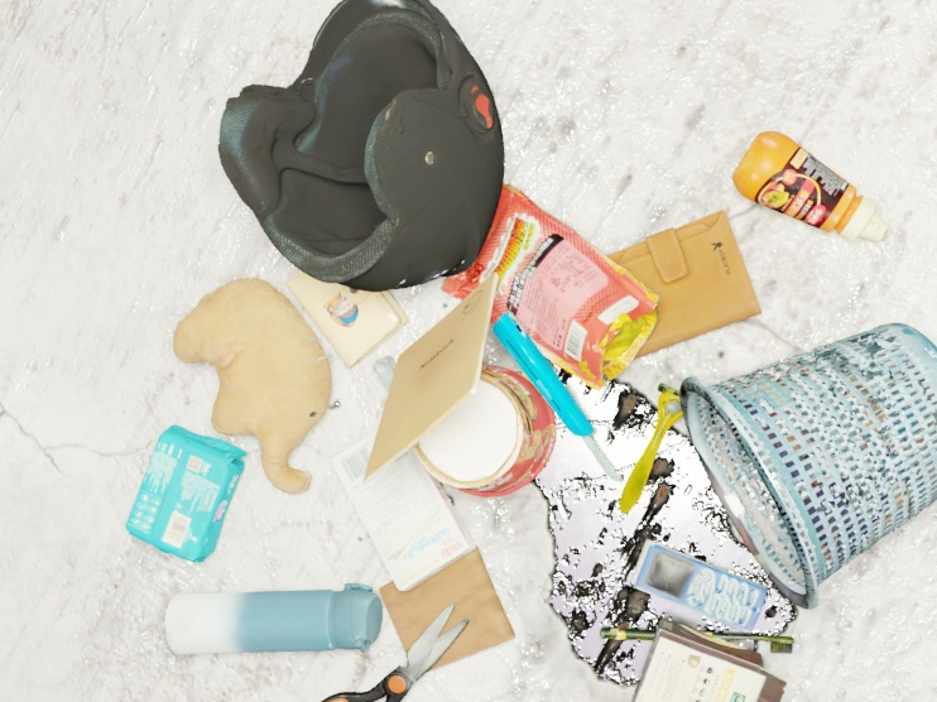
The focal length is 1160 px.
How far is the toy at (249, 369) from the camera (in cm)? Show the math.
Edge pixels: (207, 293), (308, 487)
Physical size across the view ≈ 22.4 cm
Size in pixels = √((308 - 207)² + (487 - 293)²) = 219 px
Depth = focal length × physical size / size in pixels = 1160 × 22.4 / 219 = 118.6 cm
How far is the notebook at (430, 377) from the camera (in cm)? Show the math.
Edge pixels: (493, 274), (366, 479)
Physical size across the view ≈ 22.3 cm
Size in pixels = √((493 - 366)² + (479 - 274)²) = 241 px
Depth = focal length × physical size / size in pixels = 1160 × 22.3 / 241 = 107.3 cm
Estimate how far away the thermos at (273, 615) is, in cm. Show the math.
Edge pixels: (163, 622), (383, 617)
Physical size across the view ≈ 22.6 cm
Size in pixels = √((383 - 163)² + (622 - 617)²) = 220 px
Depth = focal length × physical size / size in pixels = 1160 × 22.6 / 220 = 119.2 cm
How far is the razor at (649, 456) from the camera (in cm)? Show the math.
Edge pixels: (673, 388), (627, 513)
Physical size across the view ≈ 12.9 cm
Size in pixels = √((673 - 627)² + (513 - 388)²) = 133 px
Depth = focal length × physical size / size in pixels = 1160 × 12.9 / 133 = 112.5 cm
